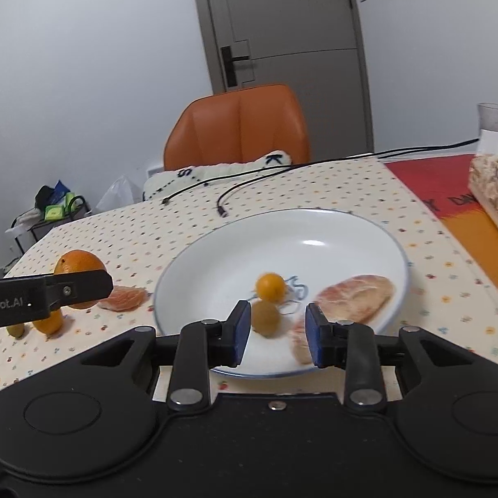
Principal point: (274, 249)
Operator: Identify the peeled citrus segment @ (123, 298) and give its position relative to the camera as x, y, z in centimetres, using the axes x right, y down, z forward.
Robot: (-15.6, 6.4, 27.7)
